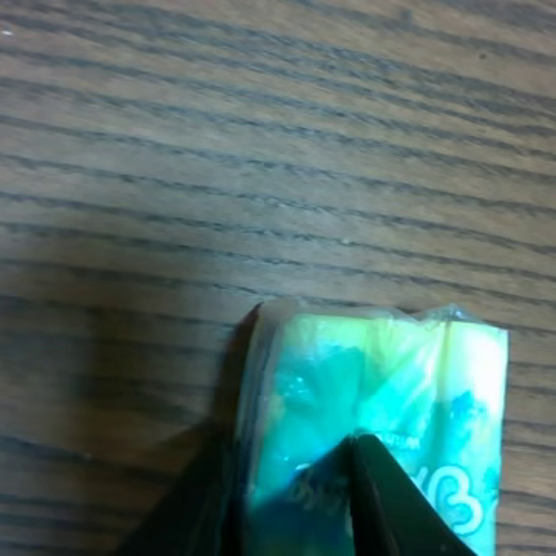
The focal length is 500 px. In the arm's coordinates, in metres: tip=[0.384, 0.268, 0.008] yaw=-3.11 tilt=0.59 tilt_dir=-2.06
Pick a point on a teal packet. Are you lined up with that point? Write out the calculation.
Teal packet: pixel (386, 372)
Where the gripper would land: (308, 459)
Error right in the image ≈ 0.012 m
Error up in the image ≈ 0.017 m
Image right, in the arm's axes = (cos(yaw), sin(yaw)) = (cos(-3.11), sin(-3.11)) = (-1.000, -0.032)
Image up, in the arm's axes = (-sin(yaw), cos(yaw)) = (0.032, -1.000)
Move = error right * image right + error up * image up = 0.012 * (-1.000, -0.032) + 0.017 * (0.032, -1.000) = (-0.011, -0.017) m
Goal = tip + move = (0.384, 0.268) + (-0.011, -0.017) = (0.373, 0.251) m
Distance to move = sqrt((-0.011)^2 + (-0.017)^2) = 0.02025 m
Lined up (within 0.02 m)? 0.02025 >= 0.02, so no
